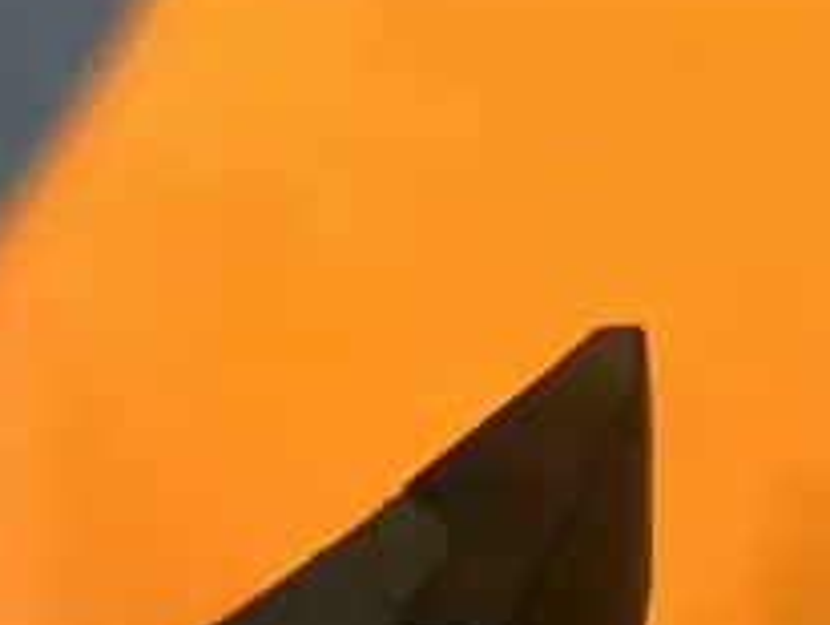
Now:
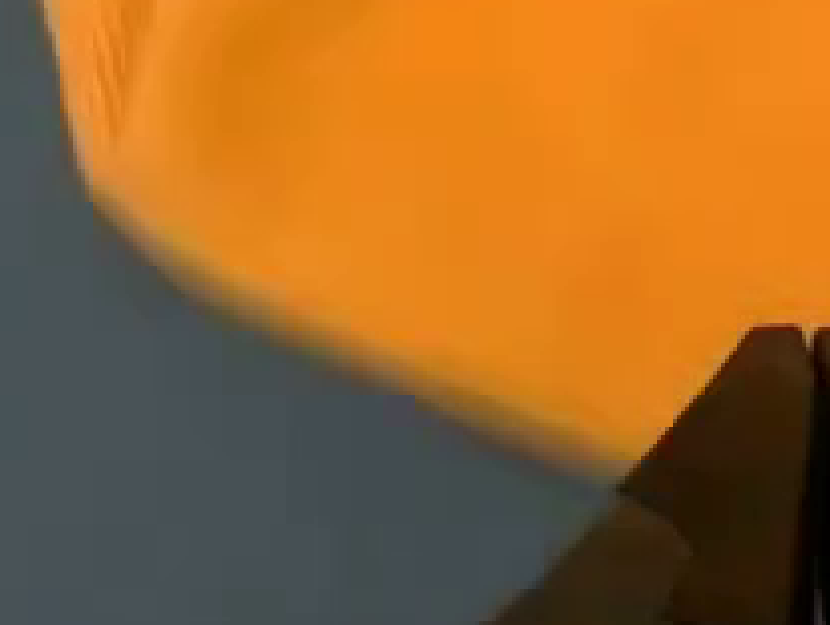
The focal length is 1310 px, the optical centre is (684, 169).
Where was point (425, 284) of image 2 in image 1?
out of view
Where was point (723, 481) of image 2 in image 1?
on the gripper
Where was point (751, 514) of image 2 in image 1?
on the gripper
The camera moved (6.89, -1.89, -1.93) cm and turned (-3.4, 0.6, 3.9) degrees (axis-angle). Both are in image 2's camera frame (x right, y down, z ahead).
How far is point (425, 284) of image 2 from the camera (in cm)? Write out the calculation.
Match in image 1: out of view, so can't triangulate
Depth ~ 18.5 cm
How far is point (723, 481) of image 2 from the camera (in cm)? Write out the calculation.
Match in image 1: it moves with the camera, so can't triangulate
Depth ~ 7.7 cm
